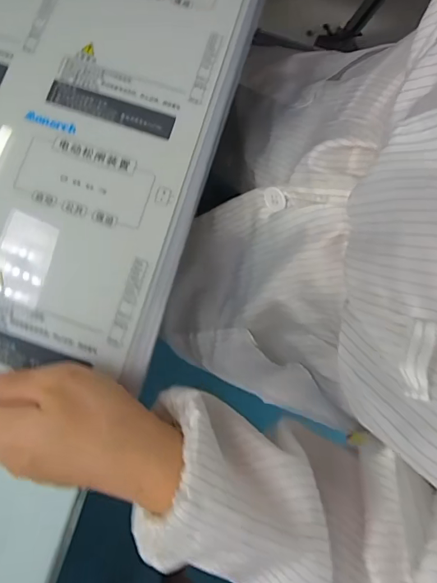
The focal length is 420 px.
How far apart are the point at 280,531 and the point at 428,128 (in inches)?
8.03

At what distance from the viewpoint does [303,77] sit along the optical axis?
1.318 feet

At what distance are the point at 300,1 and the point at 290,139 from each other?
544mm

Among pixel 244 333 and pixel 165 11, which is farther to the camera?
pixel 244 333

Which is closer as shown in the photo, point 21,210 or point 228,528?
point 228,528

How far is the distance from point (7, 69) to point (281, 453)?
12.36 inches

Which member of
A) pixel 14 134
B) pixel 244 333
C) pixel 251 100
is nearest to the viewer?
pixel 14 134

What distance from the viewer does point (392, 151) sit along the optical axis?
0.22m

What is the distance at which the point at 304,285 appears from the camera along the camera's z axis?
311mm

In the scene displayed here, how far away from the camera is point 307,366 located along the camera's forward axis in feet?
1.27

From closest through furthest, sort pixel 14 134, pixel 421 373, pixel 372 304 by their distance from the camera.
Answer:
1. pixel 421 373
2. pixel 372 304
3. pixel 14 134

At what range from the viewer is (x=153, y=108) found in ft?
0.93

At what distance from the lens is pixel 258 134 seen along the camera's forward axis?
37.6cm

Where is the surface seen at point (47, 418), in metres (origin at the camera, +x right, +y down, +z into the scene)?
(-0.096, 0.065, 0.246)

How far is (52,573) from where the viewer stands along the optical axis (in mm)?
409

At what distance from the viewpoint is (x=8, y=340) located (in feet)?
0.92

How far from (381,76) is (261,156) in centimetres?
11.1

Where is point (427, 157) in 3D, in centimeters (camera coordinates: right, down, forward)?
(9.4, -6.4, 19.8)

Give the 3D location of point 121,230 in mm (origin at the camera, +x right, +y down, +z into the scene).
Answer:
(-69, -45, 286)

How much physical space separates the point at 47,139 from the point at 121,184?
0.209 feet

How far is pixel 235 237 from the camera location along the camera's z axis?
14.64 inches

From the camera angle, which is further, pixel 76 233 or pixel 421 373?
pixel 76 233

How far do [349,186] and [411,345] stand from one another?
0.12 metres
